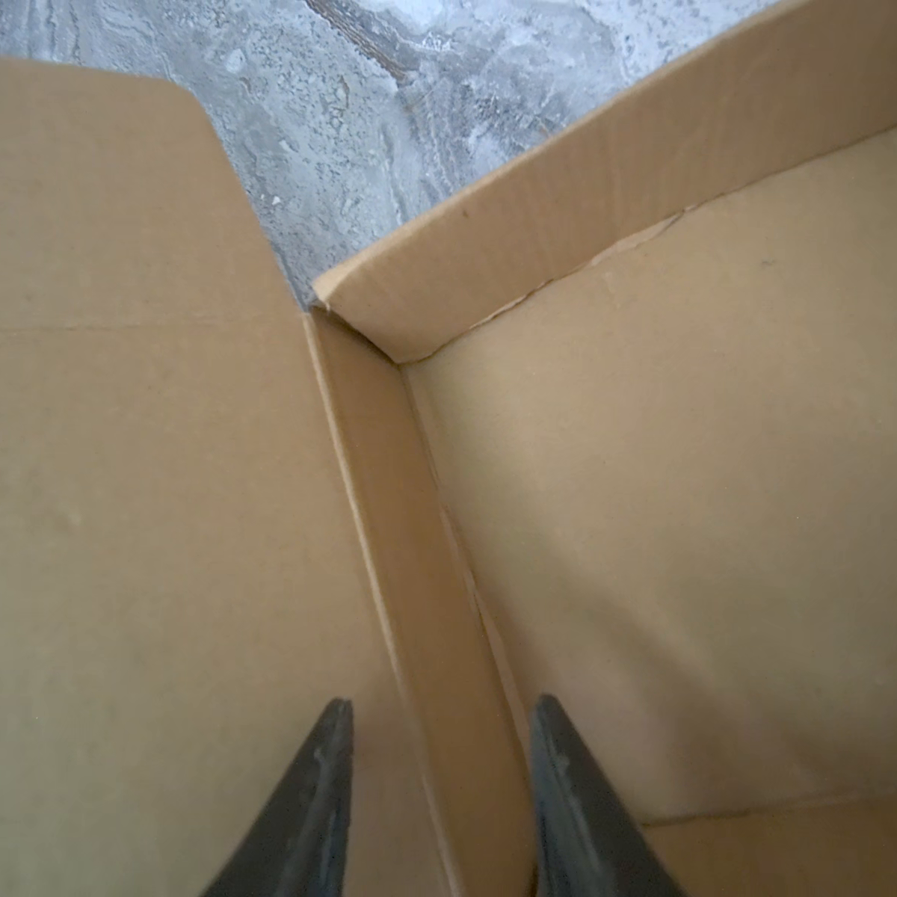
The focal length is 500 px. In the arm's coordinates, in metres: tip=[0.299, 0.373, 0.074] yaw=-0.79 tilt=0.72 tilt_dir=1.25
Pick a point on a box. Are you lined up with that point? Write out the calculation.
Box: at (721, 440)
Where the gripper would land if it went straight down: (507, 650)
Gap right in the image ≈ 0.061 m
Gap up in the image ≈ 0.055 m
Image right, in the arm's axes = (cos(yaw), sin(yaw)) = (cos(-0.79), sin(-0.79)) = (0.704, -0.710)
Image up, in the arm's axes = (-sin(yaw), cos(yaw)) = (0.710, 0.704)
Move = gap right × image right + gap up × image up = 0.061 × (0.704, -0.710) + 0.055 × (0.710, 0.704) = (0.082, -0.005) m
Goal = tip + move = (0.299, 0.373) + (0.082, -0.005) = (0.381, 0.368) m
Length of the move = √(0.082² + (-0.005)²) = 0.082 m
Lined up (within 0.02 m)? 0.082 ≥ 0.02, so no
